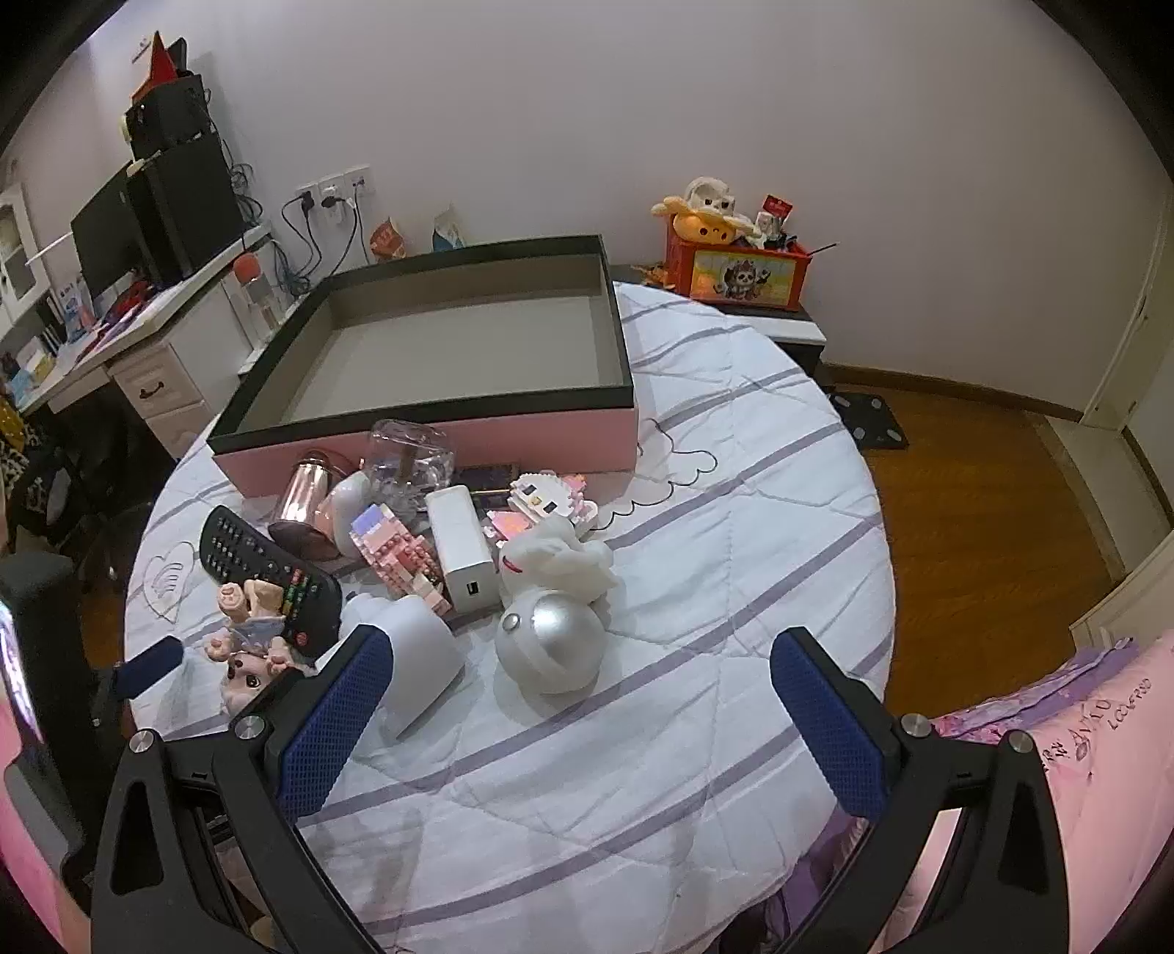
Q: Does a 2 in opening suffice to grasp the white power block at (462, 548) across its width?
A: yep
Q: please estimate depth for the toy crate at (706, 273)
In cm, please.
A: Depth: 91.5 cm.
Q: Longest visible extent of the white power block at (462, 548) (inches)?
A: Around 2.4 in, longest side.
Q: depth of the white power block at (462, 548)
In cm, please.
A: The camera is 19.6 cm from the white power block at (462, 548).
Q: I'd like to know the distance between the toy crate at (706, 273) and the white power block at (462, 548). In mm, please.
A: Around 968 mm, point to point.
